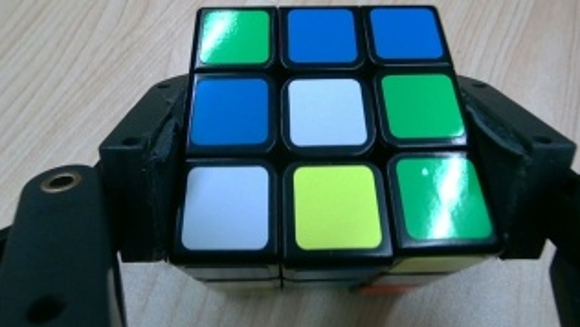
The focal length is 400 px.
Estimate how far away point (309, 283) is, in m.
0.09
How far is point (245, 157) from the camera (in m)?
0.08
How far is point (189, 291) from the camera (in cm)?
11.7
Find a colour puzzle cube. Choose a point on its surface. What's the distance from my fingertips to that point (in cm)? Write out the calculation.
Where the fingertips would meet: pixel (307, 96), depth ≈ 10.8 cm
Colour puzzle cube: pixel (331, 190), depth ≈ 7.8 cm
Ahead = object depth - fingertip depth = 7.8 - 10.8 = -3.0 cm
Right of the fingertips ≈ 0.3 cm
Down from the fingertips ≈ 2.0 cm
Straight-line distance = sqrt(ahead^2 + right^2 + down^2) = sqrt((-3.0)^2 + 0.3^2 + 2.0^2) = 3.6 cm
